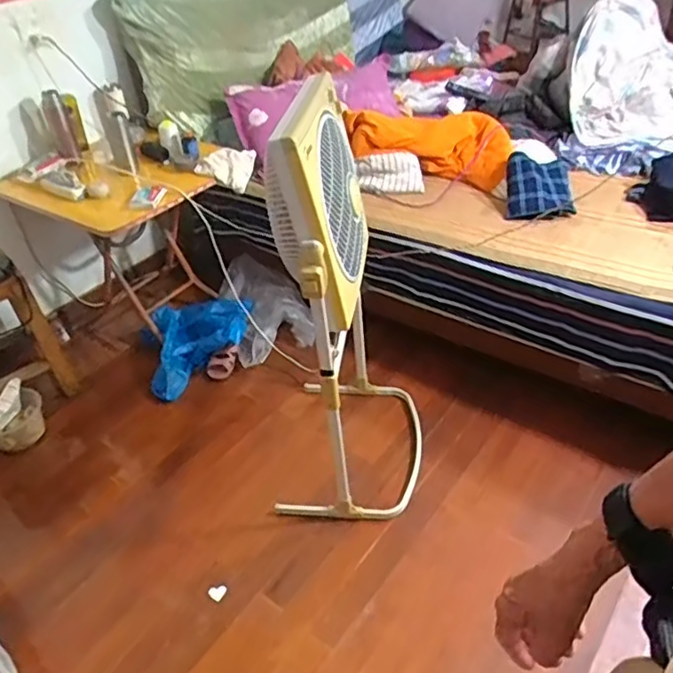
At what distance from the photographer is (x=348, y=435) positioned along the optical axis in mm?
1579

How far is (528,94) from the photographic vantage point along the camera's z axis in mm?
2131

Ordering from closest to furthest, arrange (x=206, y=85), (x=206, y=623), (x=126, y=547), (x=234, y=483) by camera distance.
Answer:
(x=206, y=623), (x=126, y=547), (x=234, y=483), (x=206, y=85)

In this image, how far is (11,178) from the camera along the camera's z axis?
5.902 feet

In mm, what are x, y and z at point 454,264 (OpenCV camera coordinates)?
(317, -195, 1625)

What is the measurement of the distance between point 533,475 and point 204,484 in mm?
844

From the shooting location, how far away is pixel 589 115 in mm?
1944

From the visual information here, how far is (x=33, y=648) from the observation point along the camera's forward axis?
51.94 inches

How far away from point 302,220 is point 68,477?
136.9 cm

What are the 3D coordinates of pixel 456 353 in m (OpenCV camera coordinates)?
(0.375, 0.054, 1.883)

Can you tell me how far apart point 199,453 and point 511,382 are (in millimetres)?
977

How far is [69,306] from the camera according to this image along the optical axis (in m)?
2.173

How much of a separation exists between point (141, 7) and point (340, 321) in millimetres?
1410

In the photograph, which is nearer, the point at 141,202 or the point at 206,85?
the point at 141,202

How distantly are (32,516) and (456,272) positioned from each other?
157.8 centimetres

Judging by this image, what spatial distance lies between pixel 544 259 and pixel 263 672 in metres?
1.125

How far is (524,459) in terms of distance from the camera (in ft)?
4.809

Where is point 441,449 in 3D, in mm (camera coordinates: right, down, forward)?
(265, 285, 1520)

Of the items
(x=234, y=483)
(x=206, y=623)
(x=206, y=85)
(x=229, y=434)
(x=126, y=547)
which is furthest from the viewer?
(x=206, y=85)

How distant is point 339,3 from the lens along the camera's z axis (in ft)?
8.620

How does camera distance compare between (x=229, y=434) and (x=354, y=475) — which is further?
(x=229, y=434)

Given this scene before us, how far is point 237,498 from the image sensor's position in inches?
63.64
